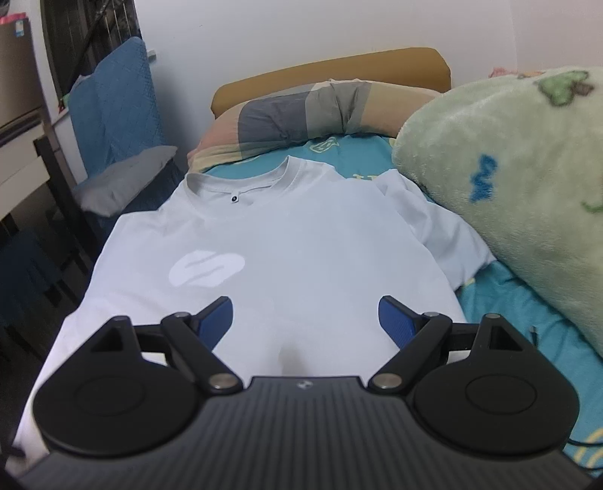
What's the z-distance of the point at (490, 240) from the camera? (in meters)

about 0.253m

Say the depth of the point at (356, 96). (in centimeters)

about 58.0cm

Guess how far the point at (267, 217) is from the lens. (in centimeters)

about 37.2cm

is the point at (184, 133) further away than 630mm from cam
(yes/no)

yes

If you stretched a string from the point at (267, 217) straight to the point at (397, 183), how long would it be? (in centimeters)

about 17.3cm

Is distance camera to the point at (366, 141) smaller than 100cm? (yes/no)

yes

